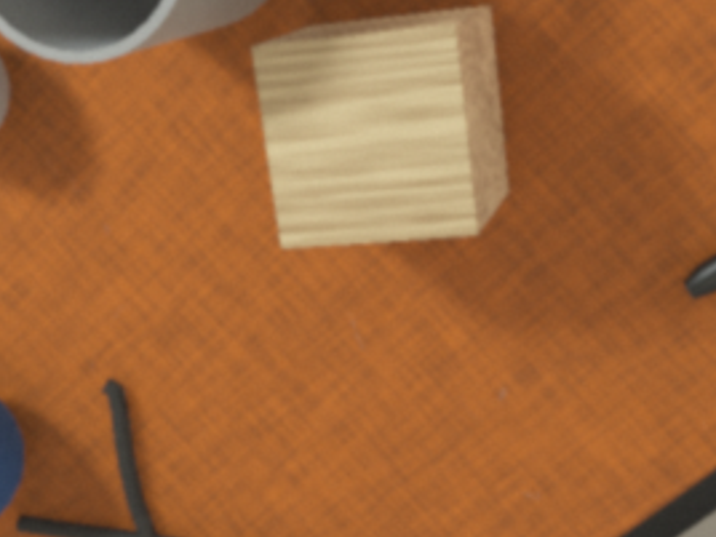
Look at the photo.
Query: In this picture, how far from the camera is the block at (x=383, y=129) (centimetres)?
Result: 38.7 cm
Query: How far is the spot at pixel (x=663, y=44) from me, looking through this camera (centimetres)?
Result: 41.9 cm
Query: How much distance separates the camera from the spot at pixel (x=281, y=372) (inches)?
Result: 18.9 in
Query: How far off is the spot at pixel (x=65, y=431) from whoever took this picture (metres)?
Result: 0.508 m
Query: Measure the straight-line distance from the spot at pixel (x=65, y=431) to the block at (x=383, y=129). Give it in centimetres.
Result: 19.3 cm
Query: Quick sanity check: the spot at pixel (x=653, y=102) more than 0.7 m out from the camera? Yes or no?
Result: No
